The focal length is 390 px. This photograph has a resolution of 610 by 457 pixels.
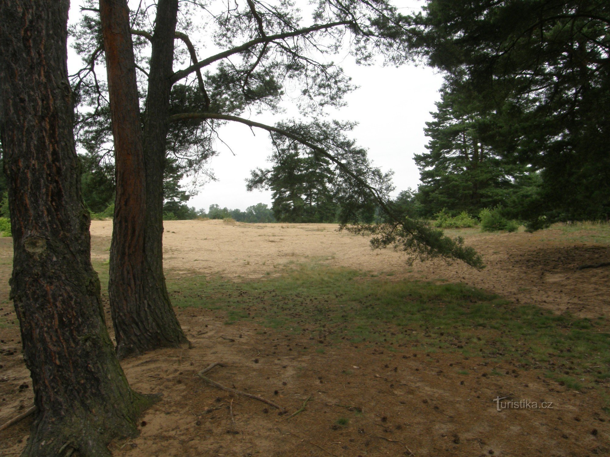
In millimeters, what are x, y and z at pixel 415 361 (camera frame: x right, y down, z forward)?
(1447, 1733, 5031)

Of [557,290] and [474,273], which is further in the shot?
[474,273]

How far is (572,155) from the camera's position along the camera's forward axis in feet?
28.1

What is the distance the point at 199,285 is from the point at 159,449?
28.6 feet

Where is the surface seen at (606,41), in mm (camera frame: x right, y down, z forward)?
(5873, -3645, 7512)

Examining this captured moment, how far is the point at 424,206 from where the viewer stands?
28750mm

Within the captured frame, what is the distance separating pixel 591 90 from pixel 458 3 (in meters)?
3.18

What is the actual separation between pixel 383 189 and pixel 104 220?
78.1 ft

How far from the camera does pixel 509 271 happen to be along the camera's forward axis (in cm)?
1045

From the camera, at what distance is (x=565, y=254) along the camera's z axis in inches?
421

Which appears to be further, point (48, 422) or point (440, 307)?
point (440, 307)

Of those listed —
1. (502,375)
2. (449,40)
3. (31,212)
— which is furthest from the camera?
(449,40)

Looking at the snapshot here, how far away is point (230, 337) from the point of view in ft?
20.3

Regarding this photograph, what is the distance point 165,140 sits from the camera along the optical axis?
5473mm

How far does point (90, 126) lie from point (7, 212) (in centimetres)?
2186

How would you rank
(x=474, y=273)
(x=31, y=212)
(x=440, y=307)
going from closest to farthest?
(x=31, y=212) < (x=440, y=307) < (x=474, y=273)

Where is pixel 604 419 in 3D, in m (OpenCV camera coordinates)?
(2.60, 1.66, 3.36)

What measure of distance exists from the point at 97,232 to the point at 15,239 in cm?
1898

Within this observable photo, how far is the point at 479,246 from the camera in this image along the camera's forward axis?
13.5 metres

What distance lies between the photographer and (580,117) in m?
8.20

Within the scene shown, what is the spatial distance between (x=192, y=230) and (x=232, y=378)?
18.8 m

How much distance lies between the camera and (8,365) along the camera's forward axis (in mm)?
4844
